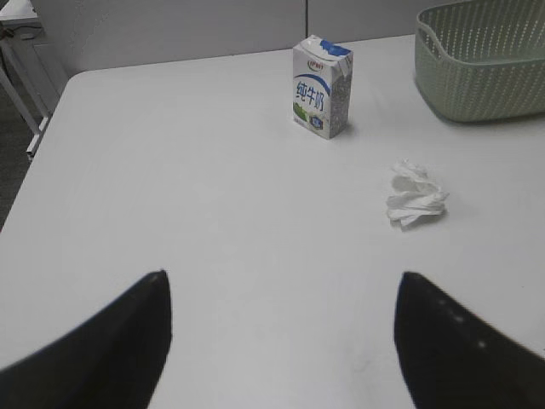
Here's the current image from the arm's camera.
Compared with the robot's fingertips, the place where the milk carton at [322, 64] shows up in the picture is higher.
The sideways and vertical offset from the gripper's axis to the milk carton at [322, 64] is 49 millimeters to the right and 38 millimeters up.
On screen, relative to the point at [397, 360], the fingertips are higher.
